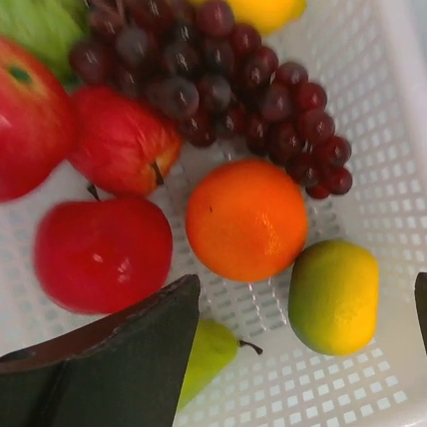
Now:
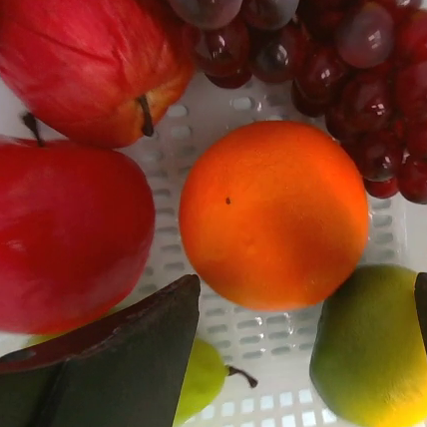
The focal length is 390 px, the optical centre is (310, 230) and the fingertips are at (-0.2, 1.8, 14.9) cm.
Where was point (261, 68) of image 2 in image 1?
[220, 133]
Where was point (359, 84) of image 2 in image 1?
[279, 130]
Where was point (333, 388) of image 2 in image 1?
[301, 323]
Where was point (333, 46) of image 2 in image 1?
[259, 112]
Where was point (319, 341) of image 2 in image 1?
[290, 296]
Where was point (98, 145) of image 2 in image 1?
[132, 196]
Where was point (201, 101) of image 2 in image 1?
[191, 159]
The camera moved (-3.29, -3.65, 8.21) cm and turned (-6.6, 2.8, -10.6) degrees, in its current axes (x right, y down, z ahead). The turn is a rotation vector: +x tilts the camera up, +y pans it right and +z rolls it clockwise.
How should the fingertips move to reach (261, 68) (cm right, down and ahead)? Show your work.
Match in image 1: (220, 133)
Lens distortion: small
Without the rotation = (220, 133) rotated by (6.6, -2.8, 10.6) degrees = (221, 65)
Shift in x = 221 - 261 = -40 px
Pixels from centre = 221 - 310 = -89 px
Depth = (focal length · move right - pixels from centre · move ahead) / shift = (390 · (-3.29) - (-89) · 8.21) / (-40) = (-1283.1 - (-730.69)) / (-40) = -552.41 / (-40) = 13.8 cm
Right of the camera = (x - centre x) · depth / focal length = (261 - 310) · 13.8 / 390 = -1.7 cm
Down from the camera = (y - centre y) · depth / focal length = (68 - 230) · 13.8 / 390 = -5.7 cm
From the fingertips = (right, down, depth) - fingertips = (-1.7, -5.7, 13.8) - (-0.2, 1.8, 14.9) = (-1.5, -7.5, -1.1) cm
Would closing now pinch that exact spot? no
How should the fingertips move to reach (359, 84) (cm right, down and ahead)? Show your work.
Match in image 1: (279, 130)
Lens distortion: small
Without the rotation = (279, 130) rotated by (6.6, -2.8, 10.6) degrees = (282, 74)
Shift in x = 282 - 359 = -77 px
Pixels from centre = 282 - 310 = -28 px
Depth = (focal length · move right - pixels from centre · move ahead) / shift = (390 · (-3.29) - (-28) · 8.21) / (-77) = (-1283.1 - (-229.88)) / (-77) = -1053.22 / (-77) = 13.7 cm
Right of the camera = (x - centre x) · depth / focal length = (359 - 310) · 13.7 / 390 = 1.7 cm
Down from the camera = (y - centre y) · depth / focal length = (84 - 230) · 13.7 / 390 = -5.1 cm
From the fingertips = (right, down, depth) - fingertips = (1.7, -5.1, 13.7) - (-0.2, 1.8, 14.9) = (1.9, -6.9, -1.2) cm
Would closing now pinch that exact spot? no
